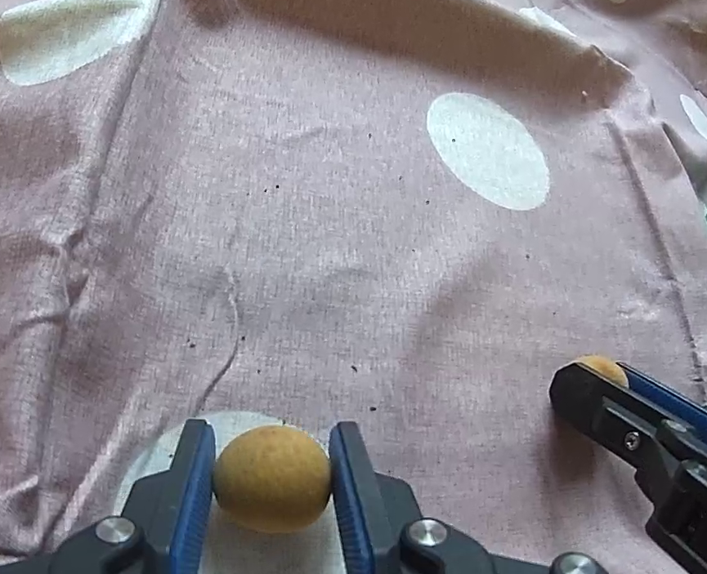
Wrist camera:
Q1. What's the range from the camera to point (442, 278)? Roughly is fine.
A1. 175 mm

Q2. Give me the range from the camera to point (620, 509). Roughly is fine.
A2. 156 mm

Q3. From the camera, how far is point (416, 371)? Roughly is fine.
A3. 155 mm

